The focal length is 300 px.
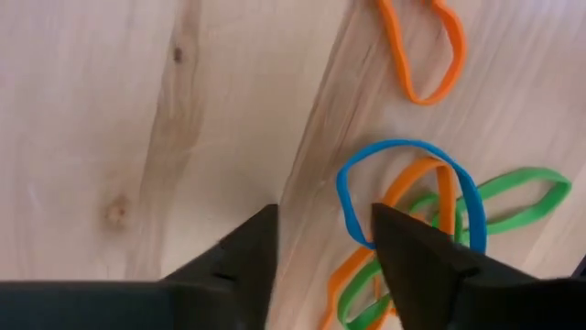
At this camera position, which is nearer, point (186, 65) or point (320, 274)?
point (186, 65)

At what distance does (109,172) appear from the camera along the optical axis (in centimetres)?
9.3

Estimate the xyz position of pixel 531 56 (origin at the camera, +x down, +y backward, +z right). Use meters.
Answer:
(-0.043, -0.113, 0.091)

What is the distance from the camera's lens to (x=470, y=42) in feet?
0.345

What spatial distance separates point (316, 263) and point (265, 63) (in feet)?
0.268

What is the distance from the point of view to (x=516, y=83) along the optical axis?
116 millimetres

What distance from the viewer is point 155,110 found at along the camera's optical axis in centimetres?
8.9

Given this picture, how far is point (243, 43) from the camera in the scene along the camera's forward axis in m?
0.088

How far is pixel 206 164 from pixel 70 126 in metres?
0.040

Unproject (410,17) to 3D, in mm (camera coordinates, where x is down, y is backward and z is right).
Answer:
(-49, -97, 38)

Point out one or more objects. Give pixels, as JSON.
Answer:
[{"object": "green band", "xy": [513, 198]}, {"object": "blue band", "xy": [408, 198]}, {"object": "orange band", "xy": [417, 215]}]

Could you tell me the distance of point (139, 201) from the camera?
0.322 ft

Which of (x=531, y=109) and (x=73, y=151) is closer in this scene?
(x=73, y=151)

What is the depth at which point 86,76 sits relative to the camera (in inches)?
3.23

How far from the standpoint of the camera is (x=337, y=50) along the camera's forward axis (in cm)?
9.5

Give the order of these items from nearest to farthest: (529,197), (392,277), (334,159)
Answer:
(392,277), (334,159), (529,197)

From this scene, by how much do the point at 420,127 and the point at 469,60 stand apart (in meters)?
0.029

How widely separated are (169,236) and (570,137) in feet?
0.577
